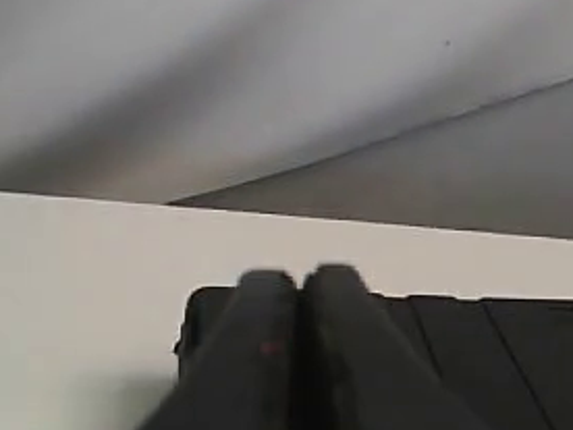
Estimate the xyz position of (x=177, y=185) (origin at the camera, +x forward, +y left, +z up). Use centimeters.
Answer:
(99.5, 10.6, 2.8)

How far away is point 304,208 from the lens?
101.6cm

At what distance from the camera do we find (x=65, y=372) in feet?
1.761

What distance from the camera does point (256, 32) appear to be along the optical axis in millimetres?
929

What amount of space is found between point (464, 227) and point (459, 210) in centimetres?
1.9

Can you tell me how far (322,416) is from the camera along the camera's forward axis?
0.097 m

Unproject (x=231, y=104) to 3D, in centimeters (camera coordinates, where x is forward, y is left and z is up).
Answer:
(95.9, 5.2, 10.4)

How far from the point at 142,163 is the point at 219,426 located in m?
0.910

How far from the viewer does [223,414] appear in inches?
3.35

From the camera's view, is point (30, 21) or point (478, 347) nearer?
point (478, 347)

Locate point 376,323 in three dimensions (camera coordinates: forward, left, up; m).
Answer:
(0.103, -0.009, -0.011)

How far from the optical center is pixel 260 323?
102mm

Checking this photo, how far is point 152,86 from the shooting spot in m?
0.947

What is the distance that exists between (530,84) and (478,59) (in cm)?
5.7

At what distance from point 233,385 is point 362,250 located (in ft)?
1.998

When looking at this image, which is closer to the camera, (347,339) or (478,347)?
(347,339)

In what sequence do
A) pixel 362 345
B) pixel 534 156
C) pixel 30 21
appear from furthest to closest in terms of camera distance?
pixel 534 156 → pixel 30 21 → pixel 362 345

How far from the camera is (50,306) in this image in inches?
23.45

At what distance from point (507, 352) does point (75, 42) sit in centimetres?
57.1

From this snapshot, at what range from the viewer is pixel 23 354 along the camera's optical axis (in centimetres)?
54.9

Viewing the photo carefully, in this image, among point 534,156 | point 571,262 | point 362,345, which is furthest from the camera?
point 534,156

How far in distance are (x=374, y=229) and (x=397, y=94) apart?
0.868 feet

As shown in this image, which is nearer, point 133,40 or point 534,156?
point 133,40
